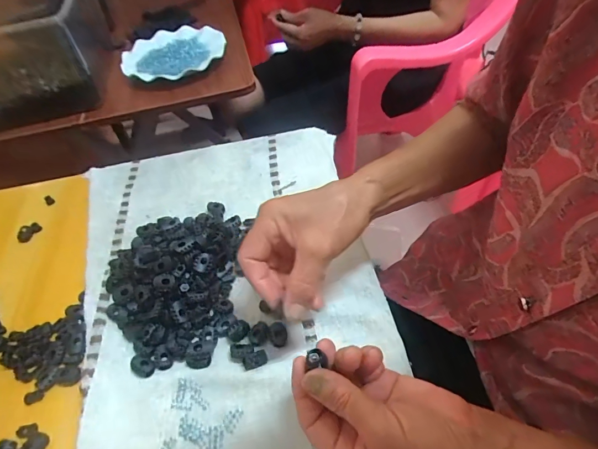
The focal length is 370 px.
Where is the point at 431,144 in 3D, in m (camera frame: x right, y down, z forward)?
(0.128, -0.077, 0.355)

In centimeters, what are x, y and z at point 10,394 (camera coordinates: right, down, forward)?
(-26.4, 15.6, 34.0)

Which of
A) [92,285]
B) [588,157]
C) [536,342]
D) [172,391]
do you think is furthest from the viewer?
[92,285]

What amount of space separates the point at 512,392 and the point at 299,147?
38.3 cm

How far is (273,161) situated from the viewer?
0.52 meters

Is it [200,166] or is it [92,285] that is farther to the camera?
[200,166]

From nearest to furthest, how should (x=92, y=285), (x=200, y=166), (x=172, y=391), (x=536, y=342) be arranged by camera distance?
(x=536, y=342) → (x=172, y=391) → (x=92, y=285) → (x=200, y=166)

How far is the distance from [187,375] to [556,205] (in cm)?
32.1

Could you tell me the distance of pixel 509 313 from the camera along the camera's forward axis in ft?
0.95

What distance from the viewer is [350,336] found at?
0.35 metres

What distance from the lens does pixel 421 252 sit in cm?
48.0

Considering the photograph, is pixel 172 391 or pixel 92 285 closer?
pixel 172 391

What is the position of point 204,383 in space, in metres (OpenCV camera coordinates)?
(-0.084, 0.141, 0.328)

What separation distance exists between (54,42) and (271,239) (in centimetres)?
57.3

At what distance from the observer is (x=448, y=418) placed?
0.780ft

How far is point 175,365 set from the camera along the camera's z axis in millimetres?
342

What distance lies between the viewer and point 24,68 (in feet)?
2.09

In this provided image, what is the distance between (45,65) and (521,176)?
74.2 cm

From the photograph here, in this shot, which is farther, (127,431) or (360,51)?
(360,51)

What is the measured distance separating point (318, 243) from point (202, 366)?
16.5 centimetres

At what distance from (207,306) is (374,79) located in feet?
1.83

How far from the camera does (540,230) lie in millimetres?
256

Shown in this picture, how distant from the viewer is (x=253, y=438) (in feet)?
0.98
